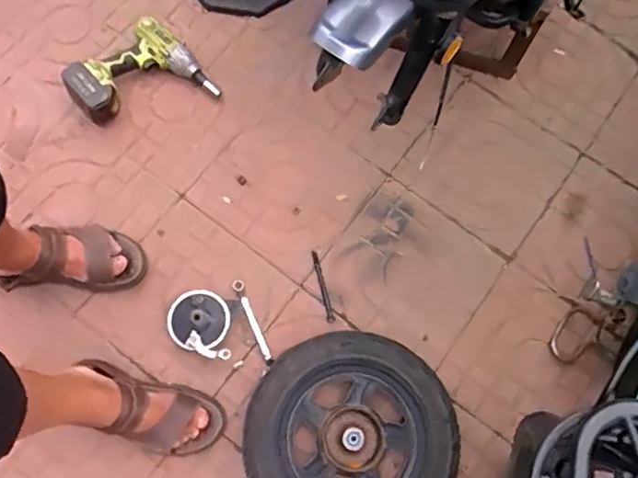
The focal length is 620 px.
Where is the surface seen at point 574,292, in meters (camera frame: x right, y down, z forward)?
(0.496, 0.104, 1.196)

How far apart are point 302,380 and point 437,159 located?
1.695ft

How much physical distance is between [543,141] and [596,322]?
0.392 m

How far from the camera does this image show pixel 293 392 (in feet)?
3.547

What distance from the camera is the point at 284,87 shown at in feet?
4.216

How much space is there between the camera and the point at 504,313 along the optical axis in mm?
1172

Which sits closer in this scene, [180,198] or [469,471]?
[469,471]

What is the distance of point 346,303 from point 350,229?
148mm

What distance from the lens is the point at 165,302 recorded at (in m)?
1.133

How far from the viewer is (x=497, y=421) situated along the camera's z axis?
114.9 centimetres

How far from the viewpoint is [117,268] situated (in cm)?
109.4

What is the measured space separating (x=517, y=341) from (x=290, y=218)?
489mm

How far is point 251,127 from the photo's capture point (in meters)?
1.253

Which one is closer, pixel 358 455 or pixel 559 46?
pixel 358 455

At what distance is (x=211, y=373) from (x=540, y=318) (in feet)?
2.055

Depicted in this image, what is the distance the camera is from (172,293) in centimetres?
113.4

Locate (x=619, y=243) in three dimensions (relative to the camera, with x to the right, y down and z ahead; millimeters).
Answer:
(592, 8, 1217)

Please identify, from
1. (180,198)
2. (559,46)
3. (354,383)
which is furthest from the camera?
(559,46)

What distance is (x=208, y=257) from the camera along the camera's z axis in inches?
45.91

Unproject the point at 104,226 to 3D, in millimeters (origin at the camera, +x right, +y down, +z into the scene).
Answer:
(-408, -24, 1174)

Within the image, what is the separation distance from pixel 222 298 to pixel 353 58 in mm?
544

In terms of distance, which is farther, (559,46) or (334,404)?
(559,46)

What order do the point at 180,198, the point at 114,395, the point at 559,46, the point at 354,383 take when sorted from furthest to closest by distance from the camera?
the point at 559,46, the point at 180,198, the point at 354,383, the point at 114,395
